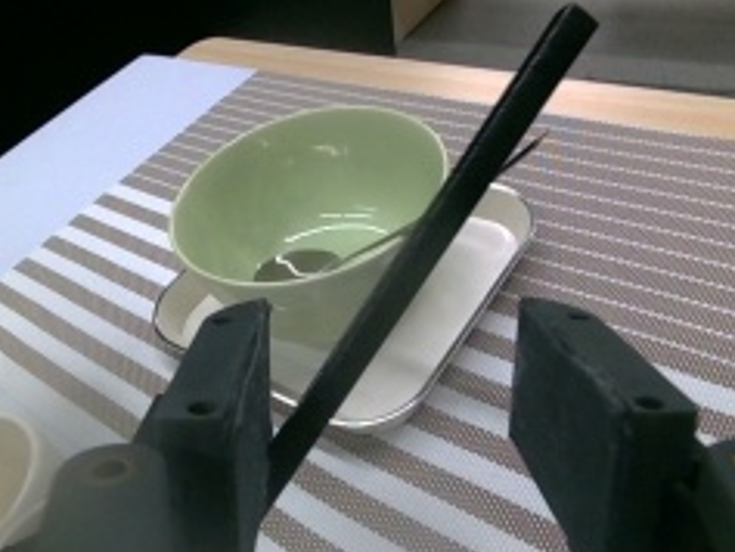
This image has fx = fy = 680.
The green bowl at pixel (311, 203) farther than the spot at (457, 485) by? Answer: 3.8 inches.
Which object, the spot at (590, 410) or the small tray at pixel (454, 327), has more distance to the camera? Answer: The small tray at pixel (454, 327).
What's the camera's distance to the spot at (624, 134)? Answer: 14.9 inches.
How far apart, point to point, are the spot at (240, 69) and the small tray at pixel (454, 327)? Answer: 13.2 inches.
distance from camera to the spot at (240, 69)? Answer: 21.3 inches.
Between the green bowl at pixel (311, 203) and the spot at (693, 531), how far is it? Answer: 11.4 inches.
